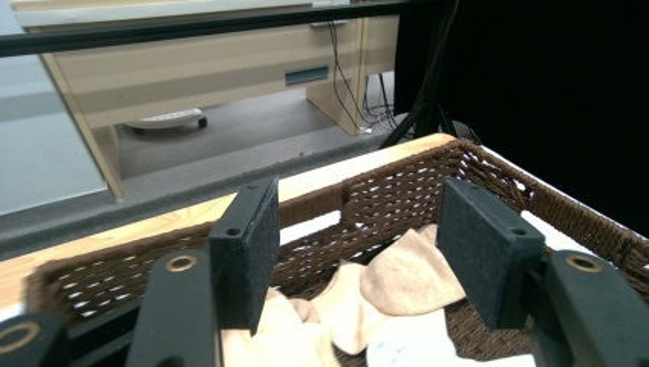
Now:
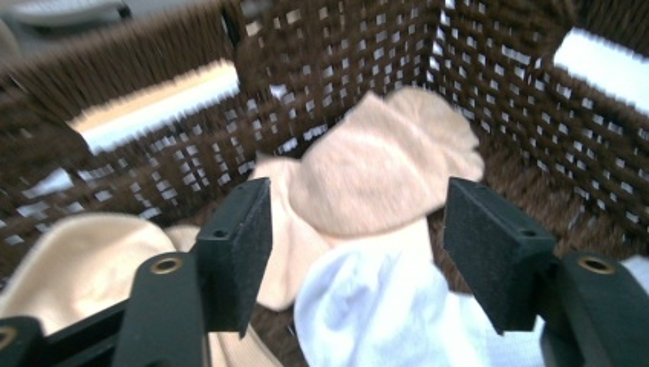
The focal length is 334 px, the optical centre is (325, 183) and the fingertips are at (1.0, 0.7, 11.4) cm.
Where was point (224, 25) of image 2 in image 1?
[341, 194]
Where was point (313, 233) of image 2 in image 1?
[375, 310]
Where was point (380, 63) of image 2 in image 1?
[417, 210]
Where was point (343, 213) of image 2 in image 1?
[393, 300]
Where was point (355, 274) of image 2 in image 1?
[399, 336]
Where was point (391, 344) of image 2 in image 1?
out of view
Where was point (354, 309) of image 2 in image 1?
[399, 357]
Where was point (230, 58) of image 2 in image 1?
[340, 209]
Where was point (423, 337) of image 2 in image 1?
out of view
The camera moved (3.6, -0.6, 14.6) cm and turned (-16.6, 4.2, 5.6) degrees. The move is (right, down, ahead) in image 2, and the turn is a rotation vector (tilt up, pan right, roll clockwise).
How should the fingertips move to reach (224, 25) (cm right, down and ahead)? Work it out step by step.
Match in image 1: (341, 194)
Lens distortion: small
Corrected for the turn = (341, 194) rotated by (16.6, -4.2, -5.6) degrees = (313, 95)
Disparity in x = 313 − 224 = 89 px
Pixels from centre = 313 − 325 = -12 px
Depth = (focal length × move right − pixels from centre × move ahead) ÷ disparity = (334 × 3.6 − (-12) × 14.6) ÷ 89 = (1202.4 − (-175.2)) ÷ 89 = 1377.6 ÷ 89 = 15.5 cm
Right of the camera = (x − centre x) × depth ÷ focal length = (224 − 325) × 15.5 ÷ 334 = -4.7 cm
Down from the camera = (y − centre y) × depth ÷ focal length = (25 − 183) × 15.5 ÷ 334 = -7.3 cm
From the fingertips = (right, down, depth) − fingertips = (-4.7, -7.3, 15.5) − (1.0, 0.7, 11.4) = (-5.7, -8.0, 4.1) cm
Would the fingertips close on that exact spot? no
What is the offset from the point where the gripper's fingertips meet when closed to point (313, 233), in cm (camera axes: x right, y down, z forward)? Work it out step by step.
Match in image 1: (375, 310)
Lens distortion: small
Corrected for the turn = (375, 310) rotated by (16.6, -4.2, -5.6) degrees = (355, 203)
Disparity in x = 355 − 313 = 42 px
Pixels from centre = 355 − 325 = 30 px
Depth = (focal length × move right − pixels from centre × move ahead) ÷ disparity = (334 × 3.6 − 30 × 14.6) ÷ 42 = (1202.4 − 438) ÷ 42 = 764.4 ÷ 42 = 18.2 cm
Right of the camera = (x − centre x) × depth ÷ focal length = (313 − 325) × 18.2 ÷ 334 = -0.7 cm
Down from the camera = (y − centre y) × depth ÷ focal length = (233 − 183) × 18.2 ÷ 334 = 2.7 cm
From the fingertips = (right, down, depth) − fingertips = (-0.7, 2.7, 18.2) − (1.0, 0.7, 11.4) = (-1.7, 2.0, 6.8) cm
Would the fingertips close on that exact spot? no
